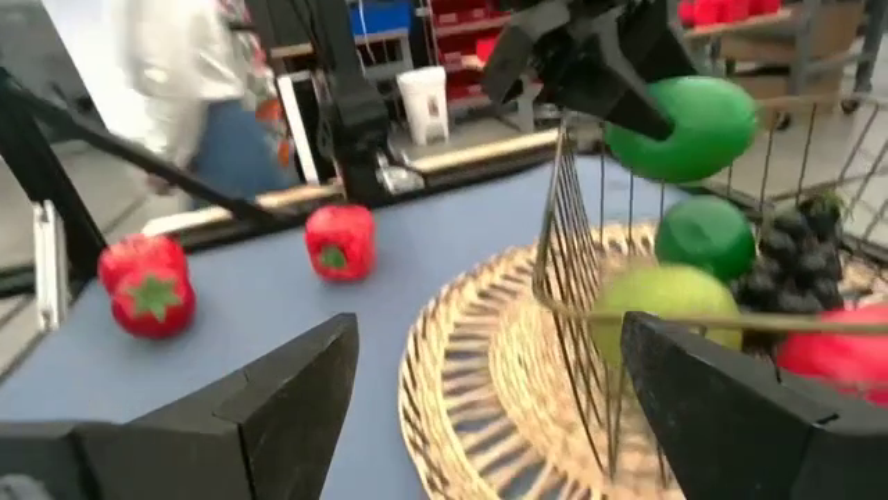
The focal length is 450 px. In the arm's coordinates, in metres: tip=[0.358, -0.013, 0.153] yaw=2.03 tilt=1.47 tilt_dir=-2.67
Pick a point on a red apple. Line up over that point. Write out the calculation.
Red apple: pixel (840, 359)
Going straight down, the gripper lands: below the image
Offset right in the image ≈ 0.148 m
Offset up in the image ≈ 0.064 m
Image right, in the arm's axes = (cos(yaw), sin(yaw)) = (cos(2.03), sin(2.03)) = (-0.443, 0.896)
Image up, in the arm's axes = (-sin(yaw), cos(yaw)) = (-0.896, -0.443)
Move = offset right * image right + offset up * image up = 0.148 * (-0.443, 0.896) + 0.064 * (-0.896, -0.443) = (-0.123, 0.104) m
New position = tip + move = (0.358, -0.013) + (-0.123, 0.104) = (0.235, 0.091) m
Distance to move = sqrt((-0.123)^2 + 0.104^2) = 0.161 m
Lined up to begin with (within 0.02 m)? 0.161 >= 0.02, so no
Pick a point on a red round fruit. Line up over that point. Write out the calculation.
Red round fruit: pixel (153, 299)
Going straight down, the gripper lands: below the image
Offset right in the image ≈ -0.291 m
Offset up in the image ≈ 0.246 m
Image right, in the arm's axes = (cos(yaw), sin(yaw)) = (cos(2.03), sin(2.03)) = (-0.443, 0.896)
Image up, in the arm's axes = (-sin(yaw), cos(yaw)) = (-0.896, -0.443)
Move = offset right * image right + offset up * image up = -0.291 * (-0.443, 0.896) + 0.246 * (-0.896, -0.443) = (-0.092, -0.370) m
New position = tip + move = (0.358, -0.013) + (-0.092, -0.370) = (0.266, -0.383) m
Distance to move = sqrt((-0.092)^2 + (-0.370)^2) = 0.381 m
Lined up to begin with (within 0.02 m)? 0.381 >= 0.02, so no
